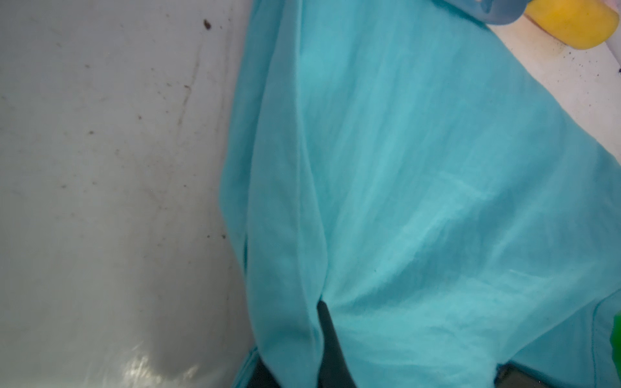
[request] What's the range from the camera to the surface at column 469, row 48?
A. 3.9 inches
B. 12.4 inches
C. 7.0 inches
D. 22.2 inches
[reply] A
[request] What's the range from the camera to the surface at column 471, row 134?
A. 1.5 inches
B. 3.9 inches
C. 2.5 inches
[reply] B
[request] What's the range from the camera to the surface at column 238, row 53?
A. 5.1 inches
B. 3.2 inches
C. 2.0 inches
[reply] B
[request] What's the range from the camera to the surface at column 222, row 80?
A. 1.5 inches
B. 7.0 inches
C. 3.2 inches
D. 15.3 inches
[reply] C
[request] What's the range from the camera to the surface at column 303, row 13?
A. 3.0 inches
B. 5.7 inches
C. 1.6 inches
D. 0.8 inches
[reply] A
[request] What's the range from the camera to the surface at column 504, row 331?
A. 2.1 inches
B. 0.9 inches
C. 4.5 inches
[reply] C
